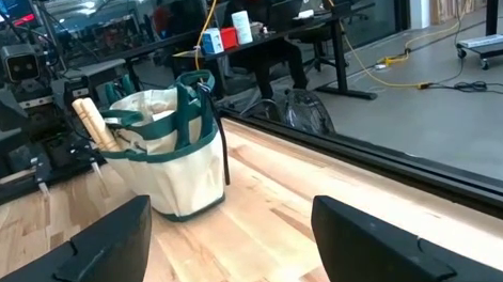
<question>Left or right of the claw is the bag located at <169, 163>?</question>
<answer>left</answer>
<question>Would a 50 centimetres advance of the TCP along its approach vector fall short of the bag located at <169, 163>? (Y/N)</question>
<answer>N</answer>
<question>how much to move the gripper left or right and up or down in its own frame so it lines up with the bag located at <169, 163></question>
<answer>left: 5.3 centimetres, down: 10.5 centimetres</answer>
